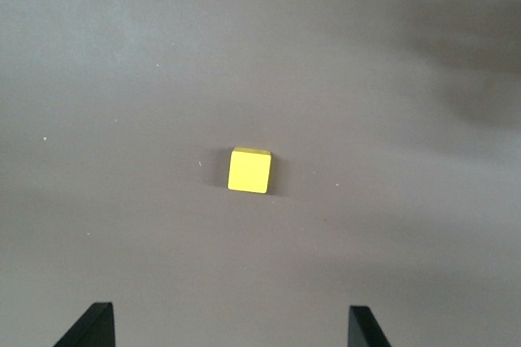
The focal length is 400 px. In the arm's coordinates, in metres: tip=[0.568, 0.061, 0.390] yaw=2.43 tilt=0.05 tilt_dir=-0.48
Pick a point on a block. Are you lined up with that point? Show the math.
Block: pixel (250, 170)
Spot straight below the gripper: (262, 182)
Gap right in the image ≈ -0.015 m
Gap up in the image ≈ 0.015 m
Image right, in the arm's axes = (cos(yaw), sin(yaw)) = (cos(2.43), sin(2.43)) = (-0.757, 0.653)
Image up, in the arm's axes = (-sin(yaw), cos(yaw)) = (-0.653, -0.757)
Move = gap right × image right + gap up × image up = -0.015 × (-0.757, 0.653) + 0.015 × (-0.653, -0.757) = (0.002, -0.021) m
Target = tip + move = (0.568, 0.061) + (0.002, -0.021) = (0.570, 0.040) m
Distance to move = √(0.002² + (-0.021)²) = 0.021 m
Lined up (within 0.02 m)? 0.021 ≥ 0.02, so no
